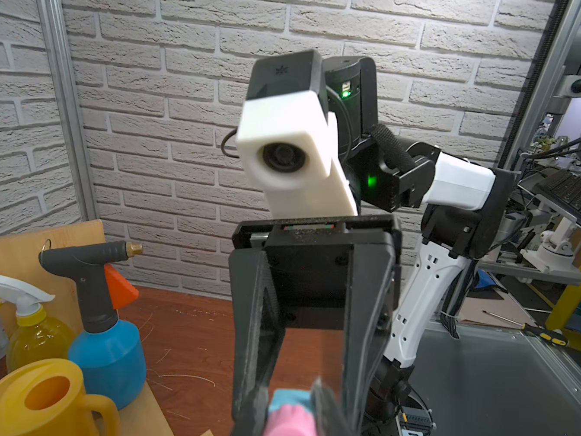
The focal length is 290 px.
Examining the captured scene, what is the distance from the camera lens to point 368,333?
0.406 feet

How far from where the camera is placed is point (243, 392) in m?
0.120

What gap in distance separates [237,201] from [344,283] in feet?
2.020

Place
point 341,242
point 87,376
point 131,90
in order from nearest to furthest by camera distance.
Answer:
point 341,242, point 87,376, point 131,90

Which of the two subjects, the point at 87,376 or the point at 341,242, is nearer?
the point at 341,242

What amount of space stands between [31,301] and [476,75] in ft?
2.752

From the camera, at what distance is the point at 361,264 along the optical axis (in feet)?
0.468

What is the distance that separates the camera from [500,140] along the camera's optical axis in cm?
63.0

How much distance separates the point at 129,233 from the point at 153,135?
0.286 meters

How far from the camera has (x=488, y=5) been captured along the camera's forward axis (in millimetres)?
549

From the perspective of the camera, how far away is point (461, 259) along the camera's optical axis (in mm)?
441

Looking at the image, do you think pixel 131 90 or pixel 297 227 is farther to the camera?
pixel 131 90

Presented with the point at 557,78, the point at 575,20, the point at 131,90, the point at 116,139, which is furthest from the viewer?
the point at 116,139

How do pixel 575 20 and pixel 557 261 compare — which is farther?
pixel 557 261

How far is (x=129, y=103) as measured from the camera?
2.296 feet

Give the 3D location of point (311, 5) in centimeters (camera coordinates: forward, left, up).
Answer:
(58.3, -4.0, 38.3)

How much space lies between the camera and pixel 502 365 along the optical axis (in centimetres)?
68.4

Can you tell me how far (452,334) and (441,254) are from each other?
0.426m

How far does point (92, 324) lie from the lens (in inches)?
15.37

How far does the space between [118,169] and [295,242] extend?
0.767 meters

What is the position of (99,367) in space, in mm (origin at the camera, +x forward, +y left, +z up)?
(389, 261, -192)

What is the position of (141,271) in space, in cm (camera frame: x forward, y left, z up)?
(88.1, 45.5, -15.4)

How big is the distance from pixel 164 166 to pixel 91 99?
214 millimetres
